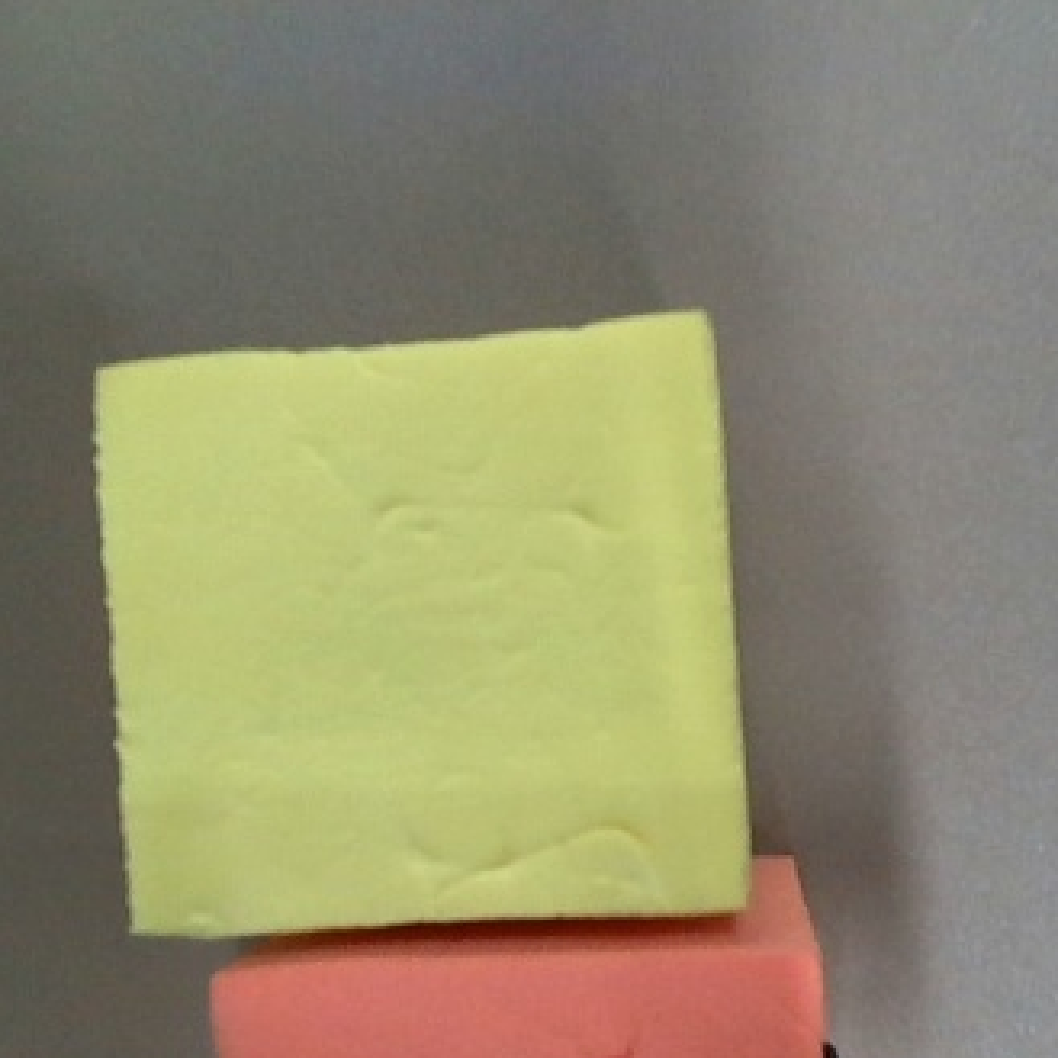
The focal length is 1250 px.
> distance camera the yellow block
12.4 centimeters
> Would a 8.6 centimeters slot accommodate the yellow block widthwise? Return a boolean.
True
